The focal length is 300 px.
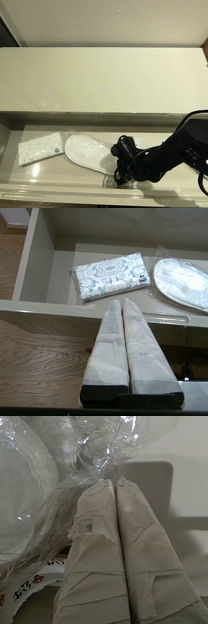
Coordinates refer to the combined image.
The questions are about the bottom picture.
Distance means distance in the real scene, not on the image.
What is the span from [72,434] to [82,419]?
0.033 feet

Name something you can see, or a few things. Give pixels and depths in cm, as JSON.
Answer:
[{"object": "tape roll", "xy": [7, 619], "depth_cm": 17.1}]

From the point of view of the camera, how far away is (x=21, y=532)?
153 mm

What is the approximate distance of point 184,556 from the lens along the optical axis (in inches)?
8.21

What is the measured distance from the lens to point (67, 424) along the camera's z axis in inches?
5.67

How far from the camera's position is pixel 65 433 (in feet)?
0.474

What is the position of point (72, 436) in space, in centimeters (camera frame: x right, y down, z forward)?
(-1.6, -4.1, 14.7)

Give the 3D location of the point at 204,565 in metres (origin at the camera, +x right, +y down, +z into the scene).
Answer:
(0.069, 0.031, 0.212)

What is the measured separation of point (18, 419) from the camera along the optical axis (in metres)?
0.137

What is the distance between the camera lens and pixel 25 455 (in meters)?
0.138

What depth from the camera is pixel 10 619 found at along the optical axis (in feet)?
0.569

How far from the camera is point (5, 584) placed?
0.593 ft
